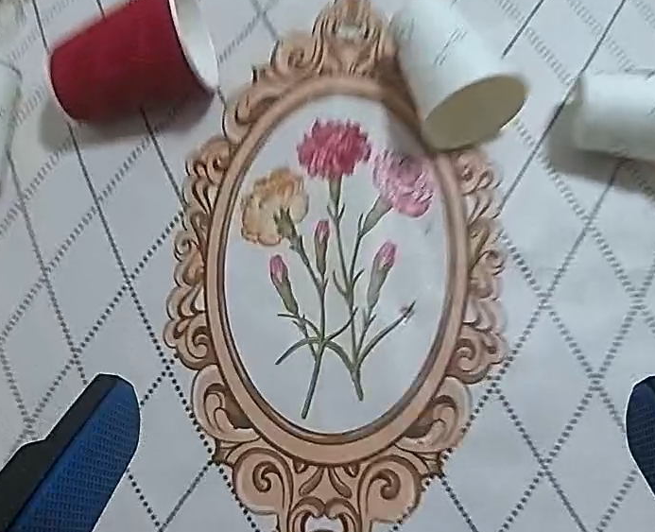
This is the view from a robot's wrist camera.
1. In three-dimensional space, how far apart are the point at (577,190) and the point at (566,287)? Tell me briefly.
Straight line: 7.0 cm.
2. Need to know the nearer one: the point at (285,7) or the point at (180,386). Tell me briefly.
The nearer one is the point at (180,386).
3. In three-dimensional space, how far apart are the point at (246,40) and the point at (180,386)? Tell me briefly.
Looks like 25.6 cm.
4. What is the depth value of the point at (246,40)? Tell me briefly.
Roughly 41.8 cm.
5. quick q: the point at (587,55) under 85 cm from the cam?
Yes
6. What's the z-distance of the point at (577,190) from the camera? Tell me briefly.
It's 37.3 cm away.
